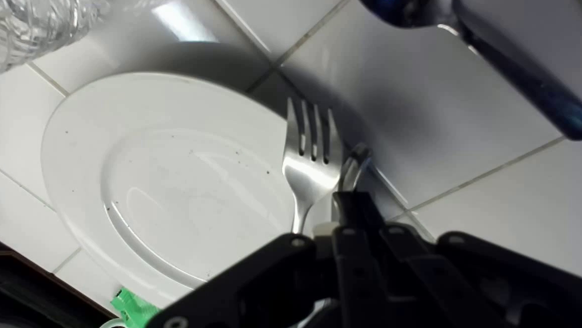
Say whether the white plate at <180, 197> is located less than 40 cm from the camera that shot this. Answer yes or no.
Yes.
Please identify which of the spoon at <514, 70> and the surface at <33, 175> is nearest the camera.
The spoon at <514, 70>.
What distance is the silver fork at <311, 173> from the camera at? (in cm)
16.9 cm.
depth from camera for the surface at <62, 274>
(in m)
0.340 m.
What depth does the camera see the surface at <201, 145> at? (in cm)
20.1 cm.
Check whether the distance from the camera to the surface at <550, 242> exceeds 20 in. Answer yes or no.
No.
